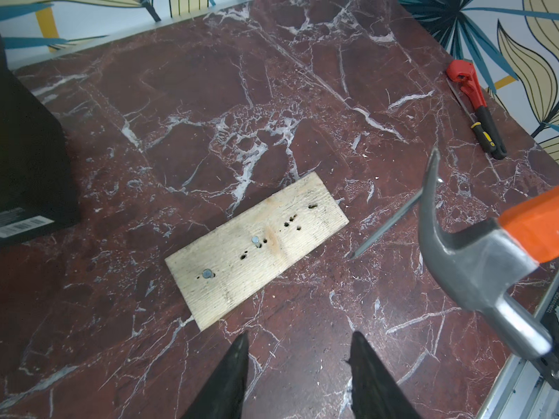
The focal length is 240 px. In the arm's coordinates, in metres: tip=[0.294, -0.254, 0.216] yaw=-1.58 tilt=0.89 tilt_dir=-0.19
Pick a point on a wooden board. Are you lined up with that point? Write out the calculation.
Wooden board: at (298, 217)
Where the gripper would land if it went straight down: (261, 323)
Error right in the picture ≈ 0.034 m
Error up in the picture ≈ 0.111 m
Picture right, in the arm's axes = (cos(yaw), sin(yaw)) = (cos(-1.58), sin(-1.58)) = (-0.009, -1.000)
Picture up, in the arm's axes = (-sin(yaw), cos(yaw)) = (1.000, -0.009)
Move = error right × picture right + error up × picture up = 0.034 × (-0.009, -1.000) + 0.111 × (1.000, -0.009) = (0.111, -0.035) m
New position = tip + move = (0.294, -0.254) + (0.111, -0.035) = (0.405, -0.289) m
Length of the move = √(0.111² + (-0.035)²) = 0.116 m
Lined up (within 0.02 m)? 0.116 ≥ 0.02, so no
